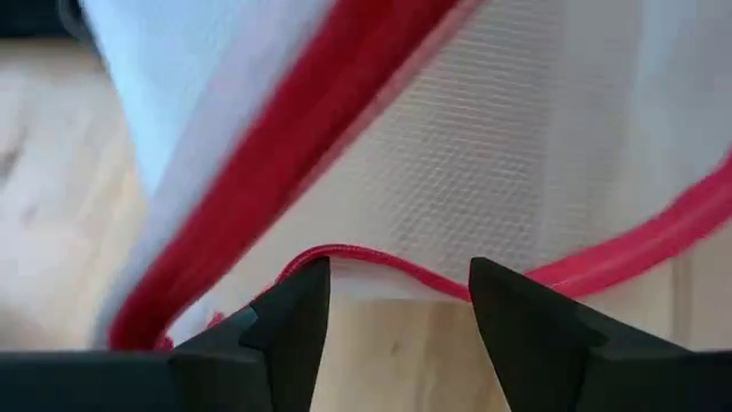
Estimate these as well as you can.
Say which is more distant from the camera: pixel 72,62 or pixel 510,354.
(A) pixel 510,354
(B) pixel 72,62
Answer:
(B)
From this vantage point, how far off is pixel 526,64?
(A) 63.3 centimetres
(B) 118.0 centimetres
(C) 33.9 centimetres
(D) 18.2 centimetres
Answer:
(D)
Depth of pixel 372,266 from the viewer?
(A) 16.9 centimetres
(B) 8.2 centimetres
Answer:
(A)
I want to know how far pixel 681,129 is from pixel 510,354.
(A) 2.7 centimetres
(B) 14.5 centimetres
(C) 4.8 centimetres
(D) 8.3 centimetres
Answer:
(B)
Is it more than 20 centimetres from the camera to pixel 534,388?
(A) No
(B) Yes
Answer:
(A)
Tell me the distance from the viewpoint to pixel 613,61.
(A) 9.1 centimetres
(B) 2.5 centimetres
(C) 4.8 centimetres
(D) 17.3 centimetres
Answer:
(D)
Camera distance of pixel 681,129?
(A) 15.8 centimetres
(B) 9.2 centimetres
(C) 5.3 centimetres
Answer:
(A)
